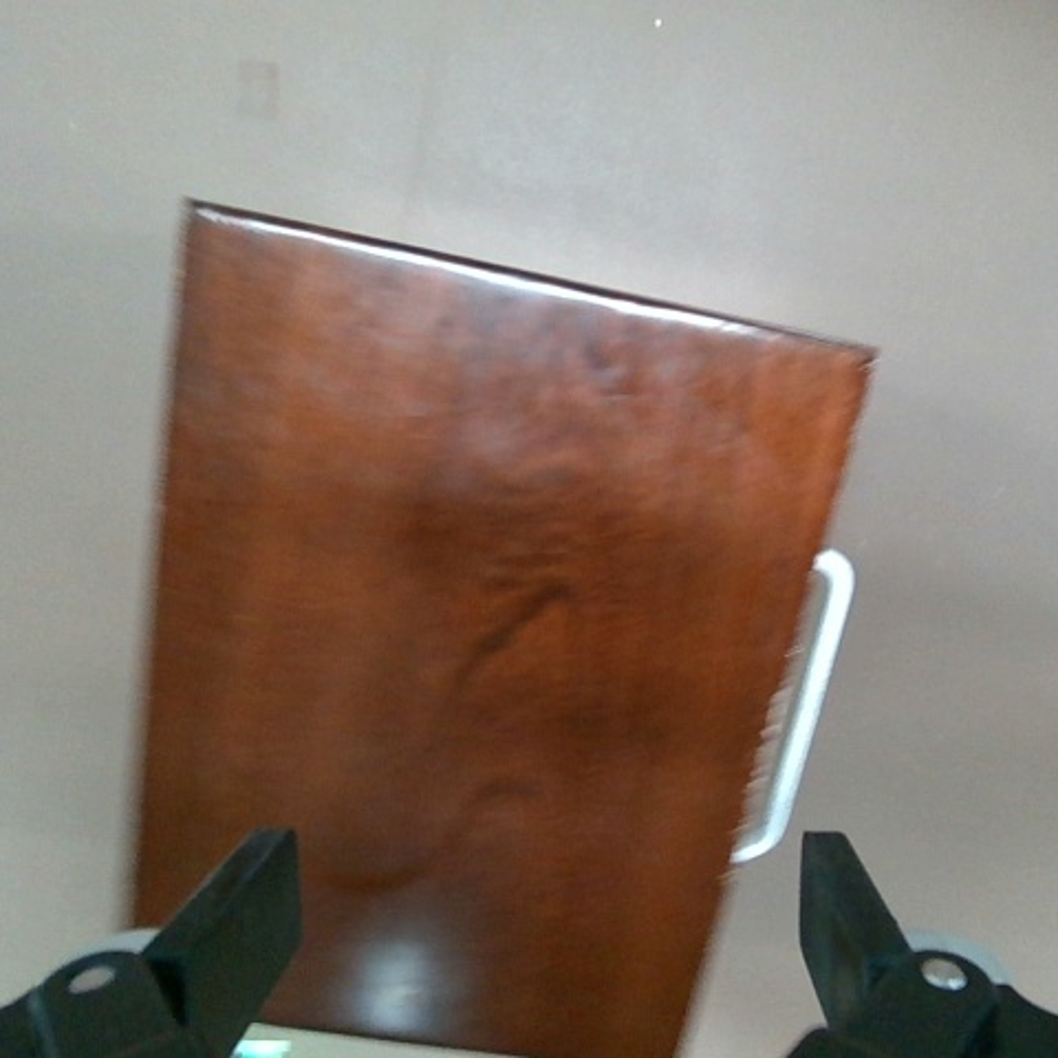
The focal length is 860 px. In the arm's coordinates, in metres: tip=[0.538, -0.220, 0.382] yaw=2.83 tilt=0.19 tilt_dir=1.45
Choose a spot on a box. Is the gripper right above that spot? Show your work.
Box: at (488, 594)
Where the gripper would land: (563, 575)
Gap right in the picture ≈ -0.029 m
Gap up in the picture ≈ -0.006 m
Picture right, in the arm's axes = (cos(yaw), sin(yaw)) = (cos(2.83), sin(2.83)) = (-0.952, 0.307)
Picture up, in the arm's axes = (-sin(yaw), cos(yaw)) = (-0.307, -0.952)
Move = gap right · picture right + gap up · picture up = -0.029 · (-0.952, 0.307) + (-0.006) · (-0.307, -0.952) = (0.029, -0.003) m
Goal = tip + move = (0.538, -0.220) + (0.029, -0.003) = (0.567, -0.223) m
Distance to move = √(0.029² + (-0.003)²) = 0.029 m
Lined up (within 0.02 m)? 0.029 ≥ 0.02, so no
